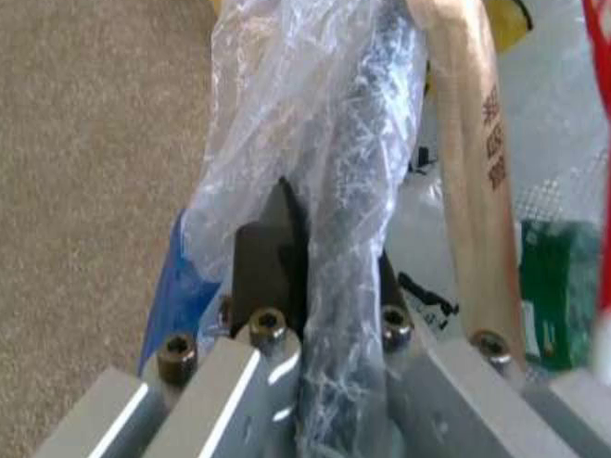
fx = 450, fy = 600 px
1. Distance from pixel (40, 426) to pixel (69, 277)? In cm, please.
They're about 8.9 centimetres apart.
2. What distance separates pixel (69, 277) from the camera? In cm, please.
Looks like 35.7 centimetres.
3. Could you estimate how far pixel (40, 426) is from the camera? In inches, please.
12.6 inches or so.
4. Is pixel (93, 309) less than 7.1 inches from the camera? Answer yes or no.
No.
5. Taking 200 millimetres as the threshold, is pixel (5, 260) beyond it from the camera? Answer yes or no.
Yes.
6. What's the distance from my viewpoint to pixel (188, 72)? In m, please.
I'd estimate 0.452 metres.
